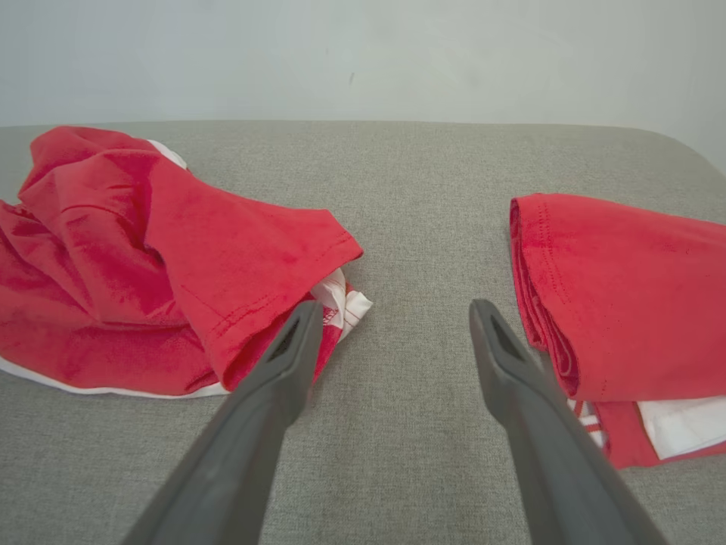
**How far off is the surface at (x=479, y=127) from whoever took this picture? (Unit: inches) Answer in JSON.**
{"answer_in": 15.8}

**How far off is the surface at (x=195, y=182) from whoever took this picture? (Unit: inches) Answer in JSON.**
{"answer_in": 8.3}

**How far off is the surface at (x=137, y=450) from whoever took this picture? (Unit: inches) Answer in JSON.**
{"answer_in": 7.5}

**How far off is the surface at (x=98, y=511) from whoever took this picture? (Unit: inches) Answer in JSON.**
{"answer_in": 7.0}

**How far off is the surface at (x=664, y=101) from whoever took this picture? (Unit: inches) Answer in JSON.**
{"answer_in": 19.0}

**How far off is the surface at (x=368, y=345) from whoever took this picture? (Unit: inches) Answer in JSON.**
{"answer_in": 8.3}

